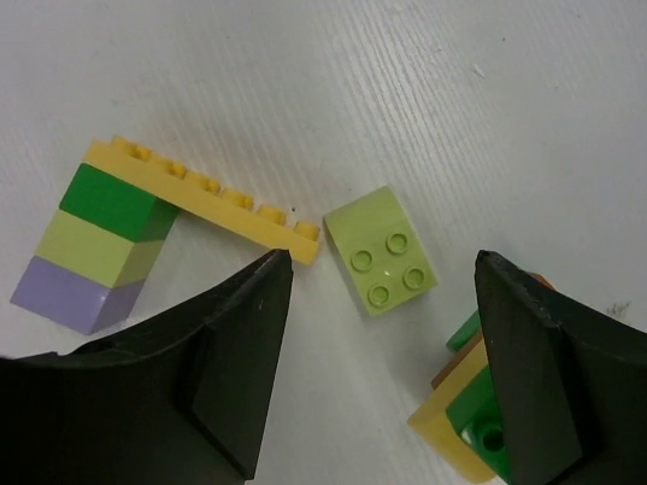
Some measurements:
<question>A vertical partition drawn in the image halfway between the lilac brick @ [54, 292] and the long yellow brick @ [194, 192] splits the picture in two. Which part holds the long yellow brick @ [194, 192]: left or right?</question>
<answer>right</answer>
<question>If a gripper meant to grasp the rightmost of the long yellow brick @ [194, 192] or the lilac brick @ [54, 292] in the image slipped onto the other one, which did it end up grasping?</question>
<answer>the lilac brick</answer>
<question>If the photo is trimmed a little at a time from the bottom, which of the dark green brick @ [103, 200] or the lilac brick @ [54, 292] gets cut off first?</question>
<answer>the lilac brick</answer>
<question>Which side of the gripper, left or right, faces toward the dark green brick @ [103, 200] in the camera image?</question>
<answer>left</answer>
